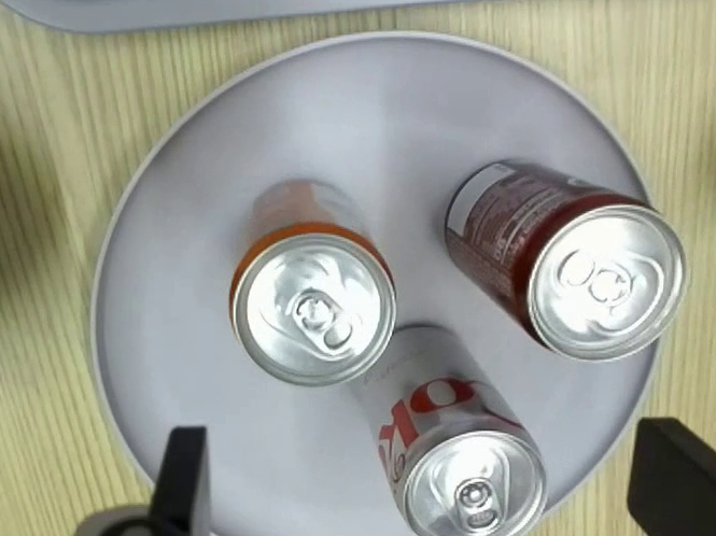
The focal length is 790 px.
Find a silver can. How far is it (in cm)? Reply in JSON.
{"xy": [454, 445], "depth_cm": 28.1}
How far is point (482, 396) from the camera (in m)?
0.302
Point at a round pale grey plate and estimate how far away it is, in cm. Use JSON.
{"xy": [378, 113], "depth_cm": 33.3}
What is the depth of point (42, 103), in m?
0.331
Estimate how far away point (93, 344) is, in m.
0.355
